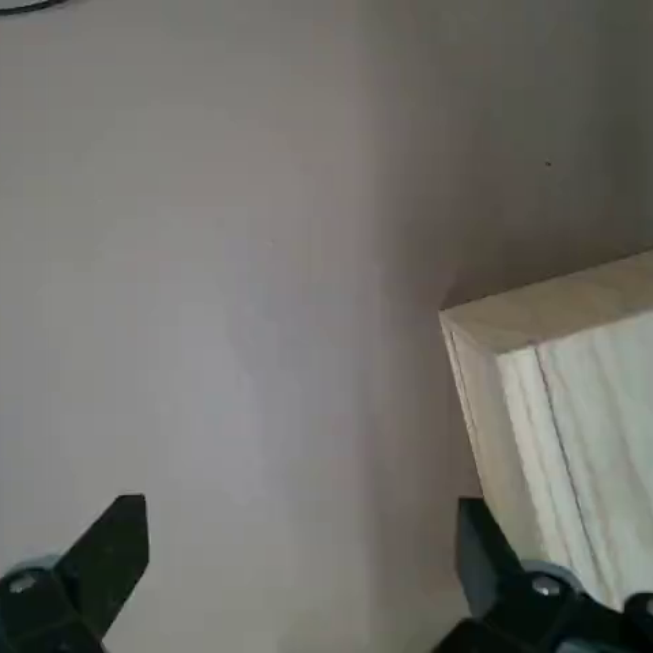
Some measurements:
Input: how far are the fingertips from the wooden box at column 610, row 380?
Output: 30.1 centimeters
